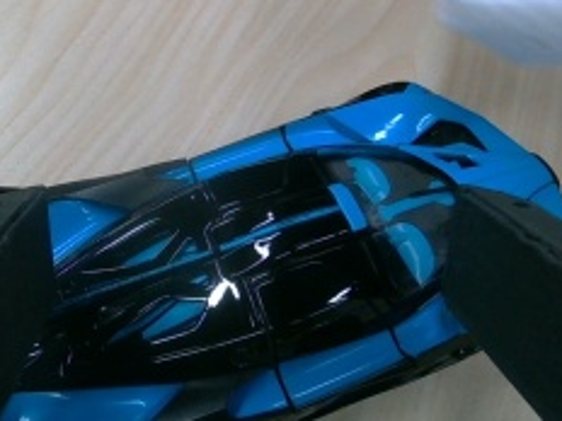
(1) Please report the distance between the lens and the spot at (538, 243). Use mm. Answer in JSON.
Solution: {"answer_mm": 74}
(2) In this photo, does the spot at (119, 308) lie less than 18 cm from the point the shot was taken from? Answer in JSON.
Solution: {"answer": true}
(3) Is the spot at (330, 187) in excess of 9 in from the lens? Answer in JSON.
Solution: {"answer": false}
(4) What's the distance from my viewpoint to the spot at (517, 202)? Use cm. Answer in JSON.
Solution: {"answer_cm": 8.5}
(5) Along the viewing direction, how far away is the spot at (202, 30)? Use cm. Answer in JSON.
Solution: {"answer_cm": 18.2}
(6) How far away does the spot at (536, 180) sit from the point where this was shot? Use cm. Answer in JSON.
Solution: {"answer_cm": 12.2}
